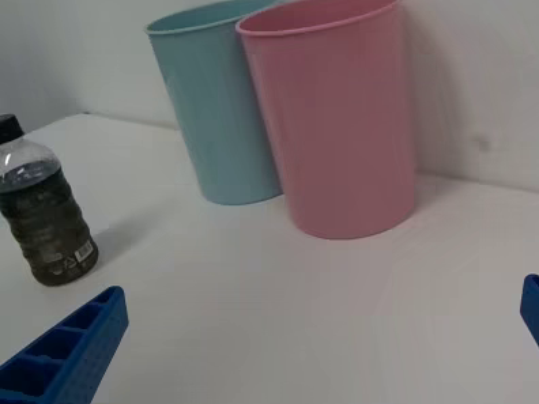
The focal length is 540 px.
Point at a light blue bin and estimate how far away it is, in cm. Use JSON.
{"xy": [211, 102], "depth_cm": 58.6}
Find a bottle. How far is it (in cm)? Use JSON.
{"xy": [46, 218], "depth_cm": 52.8}
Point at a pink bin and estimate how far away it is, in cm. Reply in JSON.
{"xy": [334, 116], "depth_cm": 48.6}
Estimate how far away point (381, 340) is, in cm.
41.2
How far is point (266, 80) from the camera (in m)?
0.494
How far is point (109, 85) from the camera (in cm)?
99.1
